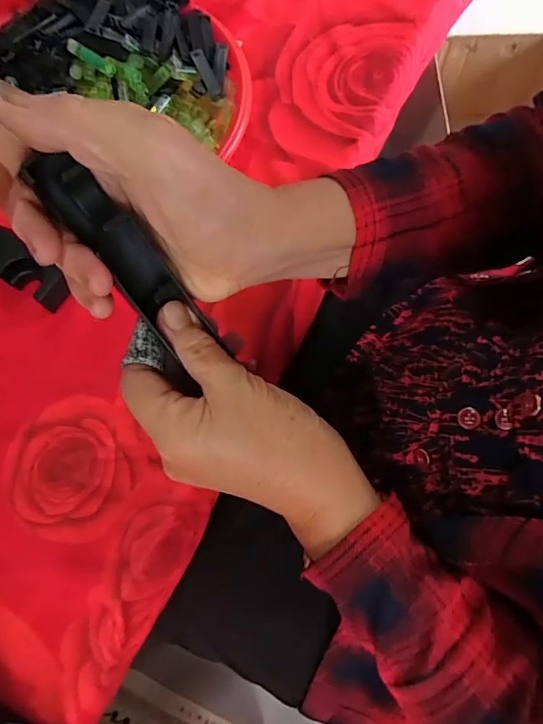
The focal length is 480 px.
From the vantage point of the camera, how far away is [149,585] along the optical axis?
1.069 feet

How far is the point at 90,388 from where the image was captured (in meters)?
0.348

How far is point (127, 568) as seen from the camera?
31.2cm

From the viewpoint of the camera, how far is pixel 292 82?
431mm

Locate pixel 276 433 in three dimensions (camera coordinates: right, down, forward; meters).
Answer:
(0.003, 0.033, 0.223)

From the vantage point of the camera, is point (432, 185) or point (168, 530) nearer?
point (432, 185)

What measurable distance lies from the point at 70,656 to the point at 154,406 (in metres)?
0.197

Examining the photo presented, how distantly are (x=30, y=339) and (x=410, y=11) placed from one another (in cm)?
45.8

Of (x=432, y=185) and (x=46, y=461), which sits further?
(x=46, y=461)

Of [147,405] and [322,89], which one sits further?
[322,89]

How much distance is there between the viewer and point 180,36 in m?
0.394

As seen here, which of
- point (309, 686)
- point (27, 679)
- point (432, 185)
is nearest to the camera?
point (432, 185)

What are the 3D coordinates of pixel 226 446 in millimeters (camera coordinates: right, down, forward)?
(-21, 39, 220)

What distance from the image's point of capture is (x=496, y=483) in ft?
0.848

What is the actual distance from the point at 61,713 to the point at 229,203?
323mm

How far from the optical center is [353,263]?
0.868 ft

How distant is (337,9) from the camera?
0.460 metres

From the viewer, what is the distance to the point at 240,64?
0.403 meters

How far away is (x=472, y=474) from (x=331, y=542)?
0.290 ft

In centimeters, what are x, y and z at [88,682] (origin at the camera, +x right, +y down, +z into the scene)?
(-11.6, 20.3, 30.3)

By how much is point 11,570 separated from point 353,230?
304 mm

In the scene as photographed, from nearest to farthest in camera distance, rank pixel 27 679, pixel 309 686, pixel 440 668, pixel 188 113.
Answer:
pixel 440 668, pixel 27 679, pixel 309 686, pixel 188 113
